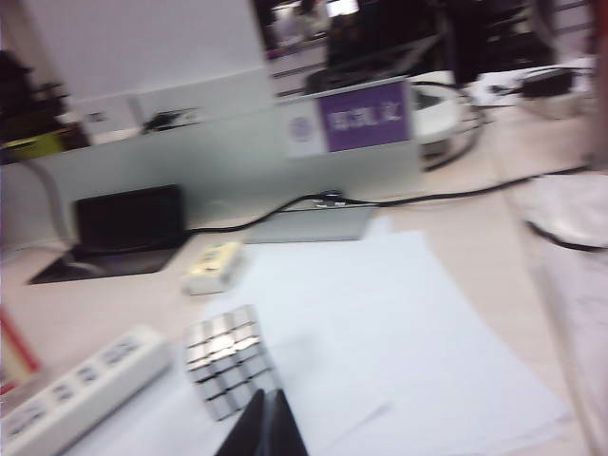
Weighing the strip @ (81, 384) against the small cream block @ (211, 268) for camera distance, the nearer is the strip.
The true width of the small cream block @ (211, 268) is 52 mm.
